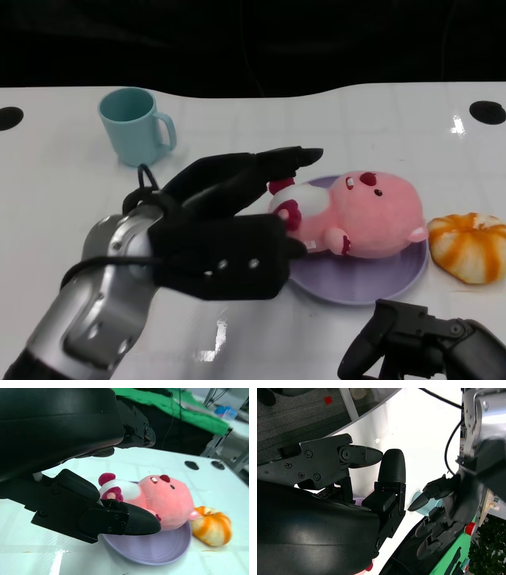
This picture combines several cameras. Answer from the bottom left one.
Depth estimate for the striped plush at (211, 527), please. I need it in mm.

317 millimetres

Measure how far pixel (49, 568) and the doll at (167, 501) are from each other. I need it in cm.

20.6 centimetres

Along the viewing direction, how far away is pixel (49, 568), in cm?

22.6 centimetres

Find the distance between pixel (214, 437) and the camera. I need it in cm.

87.4 centimetres

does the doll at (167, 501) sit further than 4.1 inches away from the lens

yes

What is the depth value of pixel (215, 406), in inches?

52.8 inches

